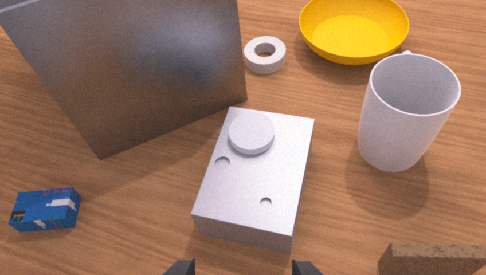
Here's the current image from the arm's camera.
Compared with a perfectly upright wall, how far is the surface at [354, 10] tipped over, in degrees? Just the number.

46

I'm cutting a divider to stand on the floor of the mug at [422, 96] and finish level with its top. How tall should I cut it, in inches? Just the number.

4.3

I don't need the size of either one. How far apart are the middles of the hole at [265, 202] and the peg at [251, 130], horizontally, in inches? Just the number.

3.3

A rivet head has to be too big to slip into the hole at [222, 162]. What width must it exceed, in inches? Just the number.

0.7

